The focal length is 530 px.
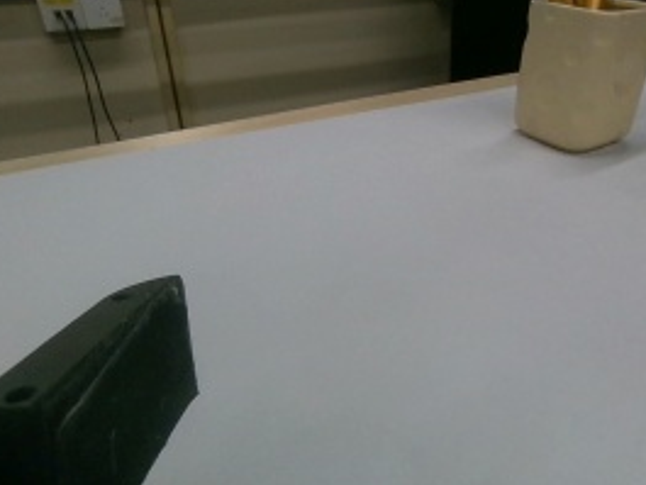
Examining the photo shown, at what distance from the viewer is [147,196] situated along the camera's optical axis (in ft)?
1.236

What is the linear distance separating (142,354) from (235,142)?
396 millimetres

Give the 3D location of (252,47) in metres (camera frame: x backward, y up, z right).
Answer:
(-1.536, 0.547, -0.193)

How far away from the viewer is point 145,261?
30.6 centimetres

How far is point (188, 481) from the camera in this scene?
0.186 m

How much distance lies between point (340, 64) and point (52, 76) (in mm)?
774

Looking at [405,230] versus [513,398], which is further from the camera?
[405,230]

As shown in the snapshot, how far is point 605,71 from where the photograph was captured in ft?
1.234

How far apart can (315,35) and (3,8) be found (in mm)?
755

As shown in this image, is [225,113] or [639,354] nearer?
[639,354]

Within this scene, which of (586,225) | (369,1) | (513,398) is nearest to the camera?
(513,398)

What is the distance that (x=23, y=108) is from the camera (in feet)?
4.407

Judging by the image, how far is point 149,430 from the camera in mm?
81

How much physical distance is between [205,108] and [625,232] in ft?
4.614

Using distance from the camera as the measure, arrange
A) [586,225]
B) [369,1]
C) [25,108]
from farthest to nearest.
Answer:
[369,1], [25,108], [586,225]

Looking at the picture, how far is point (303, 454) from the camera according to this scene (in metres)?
0.191

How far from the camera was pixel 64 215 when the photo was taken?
35.6 cm

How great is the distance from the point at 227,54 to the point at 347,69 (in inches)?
14.62

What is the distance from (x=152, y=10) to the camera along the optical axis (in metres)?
1.378

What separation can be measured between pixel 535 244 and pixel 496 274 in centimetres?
4.1

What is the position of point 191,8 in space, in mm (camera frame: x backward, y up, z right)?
(-1418, 598, -331)

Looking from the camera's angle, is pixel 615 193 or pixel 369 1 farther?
pixel 369 1

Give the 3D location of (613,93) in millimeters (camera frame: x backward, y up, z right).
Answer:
(-390, 116, 225)
